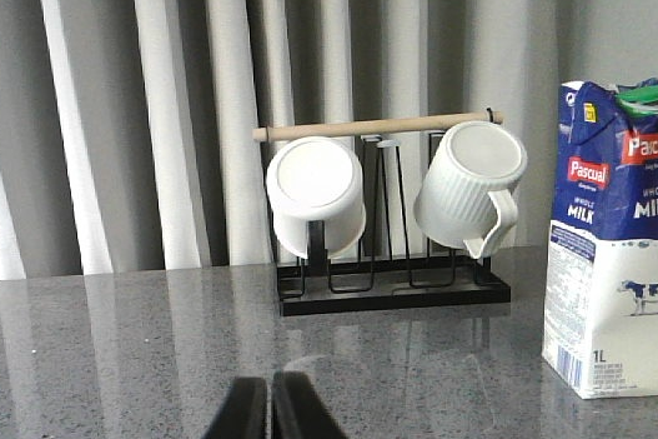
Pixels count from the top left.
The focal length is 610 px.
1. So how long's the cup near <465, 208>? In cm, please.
12.0cm
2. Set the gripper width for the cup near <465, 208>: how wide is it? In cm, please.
8.3cm
